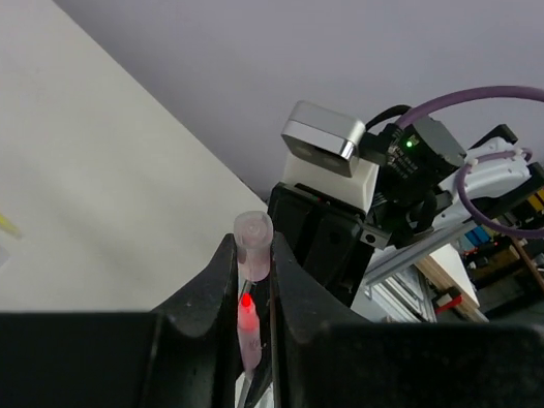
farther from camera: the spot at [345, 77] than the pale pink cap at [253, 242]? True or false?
True
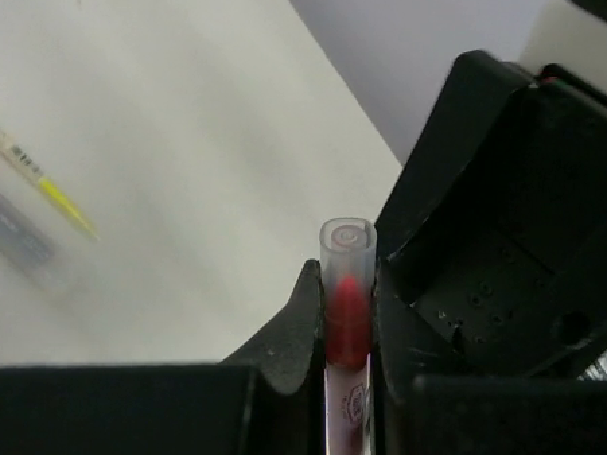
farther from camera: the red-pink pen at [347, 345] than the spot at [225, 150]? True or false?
False
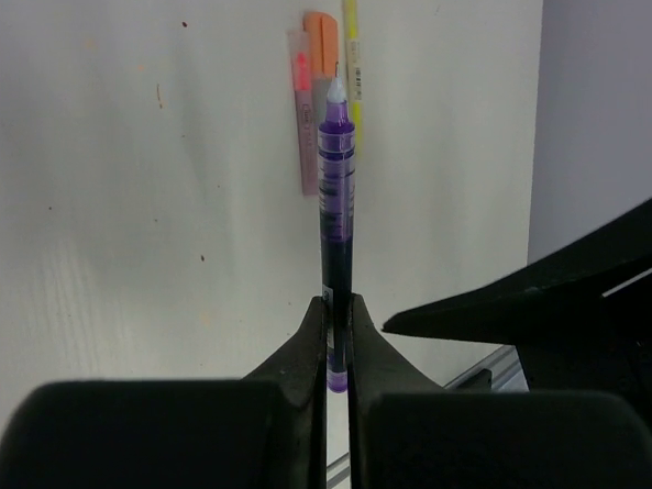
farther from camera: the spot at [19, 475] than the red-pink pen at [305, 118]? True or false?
False
